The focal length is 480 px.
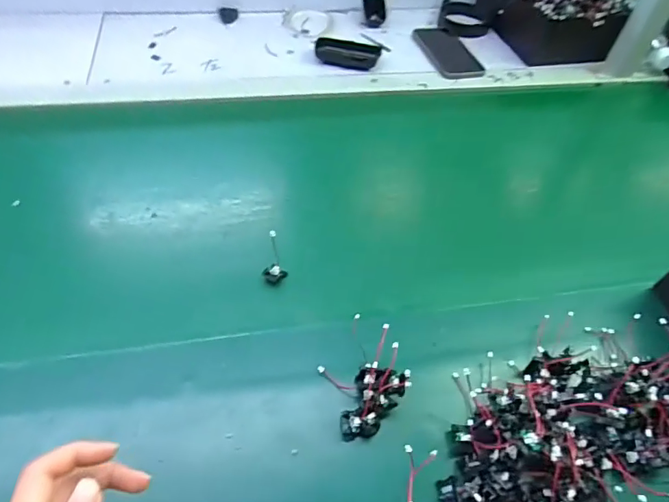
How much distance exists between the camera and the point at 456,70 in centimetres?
83.8

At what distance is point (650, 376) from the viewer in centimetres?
45.3

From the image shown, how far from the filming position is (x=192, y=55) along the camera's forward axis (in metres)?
0.797

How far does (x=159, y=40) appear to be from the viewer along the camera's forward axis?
2.676 feet

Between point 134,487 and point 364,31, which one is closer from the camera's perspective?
point 134,487

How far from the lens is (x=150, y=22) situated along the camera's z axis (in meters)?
0.850

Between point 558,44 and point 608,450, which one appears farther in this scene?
point 558,44

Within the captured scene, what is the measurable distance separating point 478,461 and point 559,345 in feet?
0.497

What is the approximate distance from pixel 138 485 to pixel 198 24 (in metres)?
0.802

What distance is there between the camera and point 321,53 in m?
0.812

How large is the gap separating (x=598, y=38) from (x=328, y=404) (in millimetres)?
821

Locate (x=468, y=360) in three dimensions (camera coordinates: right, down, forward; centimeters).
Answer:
(13.4, 11.0, 48.1)

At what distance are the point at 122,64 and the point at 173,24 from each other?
15.2 centimetres

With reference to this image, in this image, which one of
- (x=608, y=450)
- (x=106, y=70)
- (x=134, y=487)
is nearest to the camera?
(x=134, y=487)

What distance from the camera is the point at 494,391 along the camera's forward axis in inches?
17.42

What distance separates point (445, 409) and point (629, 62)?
30.66 inches

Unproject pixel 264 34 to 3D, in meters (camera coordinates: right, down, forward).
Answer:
(-0.126, -0.392, 0.863)

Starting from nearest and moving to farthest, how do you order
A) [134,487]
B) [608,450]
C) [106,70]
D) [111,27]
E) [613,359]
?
[134,487] < [608,450] < [613,359] < [106,70] < [111,27]

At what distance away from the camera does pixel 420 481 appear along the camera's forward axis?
0.408 m

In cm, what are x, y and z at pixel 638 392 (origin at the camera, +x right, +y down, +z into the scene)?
(26.9, 12.5, 42.8)

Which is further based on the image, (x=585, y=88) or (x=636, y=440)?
(x=585, y=88)

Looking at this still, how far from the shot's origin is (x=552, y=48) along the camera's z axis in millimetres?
858

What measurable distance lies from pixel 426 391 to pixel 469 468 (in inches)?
2.90
